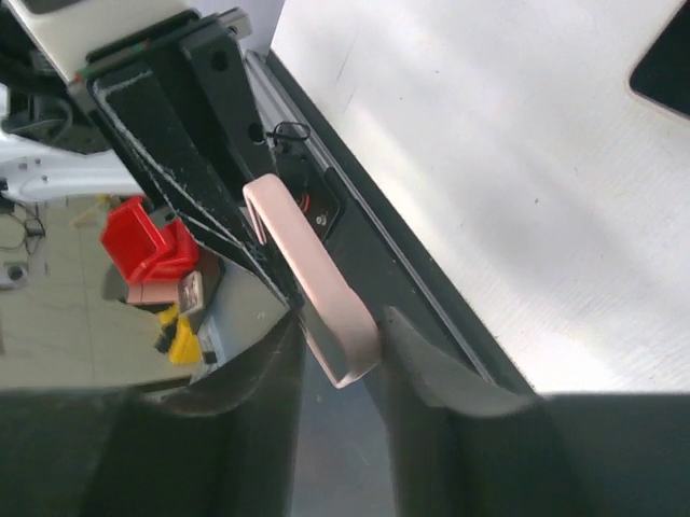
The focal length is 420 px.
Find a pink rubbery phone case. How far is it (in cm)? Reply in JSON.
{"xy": [343, 341], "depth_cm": 12.0}
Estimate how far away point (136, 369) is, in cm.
255.2
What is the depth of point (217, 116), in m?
0.177
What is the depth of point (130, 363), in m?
2.561
